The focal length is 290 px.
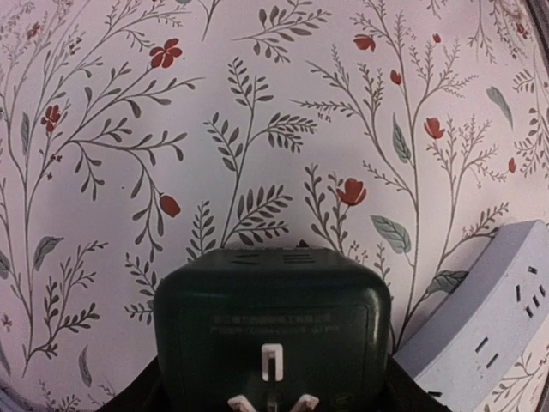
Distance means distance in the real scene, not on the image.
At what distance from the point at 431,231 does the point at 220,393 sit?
112 millimetres

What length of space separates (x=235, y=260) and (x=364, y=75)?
0.109 m

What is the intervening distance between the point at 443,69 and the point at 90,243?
206 millimetres

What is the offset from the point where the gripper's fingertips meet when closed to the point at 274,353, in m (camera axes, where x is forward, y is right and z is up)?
(-0.035, 0.000, 0.020)

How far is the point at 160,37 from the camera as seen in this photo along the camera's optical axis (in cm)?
13.3

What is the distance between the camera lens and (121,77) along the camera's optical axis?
130 millimetres

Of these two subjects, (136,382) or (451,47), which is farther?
(451,47)

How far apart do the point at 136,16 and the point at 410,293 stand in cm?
20.8

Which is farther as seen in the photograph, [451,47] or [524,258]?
[451,47]

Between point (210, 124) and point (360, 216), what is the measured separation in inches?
3.08

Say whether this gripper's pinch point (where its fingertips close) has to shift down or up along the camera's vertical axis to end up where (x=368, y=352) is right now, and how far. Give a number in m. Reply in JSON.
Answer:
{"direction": "up", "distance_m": 0.018}

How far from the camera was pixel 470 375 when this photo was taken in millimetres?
87

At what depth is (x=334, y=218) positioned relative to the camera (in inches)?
4.81

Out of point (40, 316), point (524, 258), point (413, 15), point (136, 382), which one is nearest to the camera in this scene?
point (136, 382)

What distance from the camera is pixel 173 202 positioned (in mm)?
123

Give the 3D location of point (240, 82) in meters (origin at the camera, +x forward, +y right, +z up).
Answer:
(0.129, -0.015, 0.056)

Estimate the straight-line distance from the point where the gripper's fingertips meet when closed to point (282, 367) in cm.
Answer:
3.8

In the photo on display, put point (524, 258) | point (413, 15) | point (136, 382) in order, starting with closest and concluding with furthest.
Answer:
point (136, 382) → point (524, 258) → point (413, 15)

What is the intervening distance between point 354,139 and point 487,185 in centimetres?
7.8

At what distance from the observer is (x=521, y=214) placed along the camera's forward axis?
123 millimetres

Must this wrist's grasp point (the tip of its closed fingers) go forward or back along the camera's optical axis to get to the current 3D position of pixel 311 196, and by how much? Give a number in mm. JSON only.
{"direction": "forward", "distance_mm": 31}

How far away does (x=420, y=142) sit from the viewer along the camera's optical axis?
0.127 m

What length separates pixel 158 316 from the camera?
0.060 metres

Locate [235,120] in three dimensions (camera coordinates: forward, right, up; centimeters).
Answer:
(12.7, -1.6, 3.6)

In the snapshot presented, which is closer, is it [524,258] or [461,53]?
[524,258]

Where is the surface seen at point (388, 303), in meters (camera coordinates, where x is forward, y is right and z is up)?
(0.062, 0.027, -0.024)

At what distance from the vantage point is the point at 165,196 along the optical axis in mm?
123
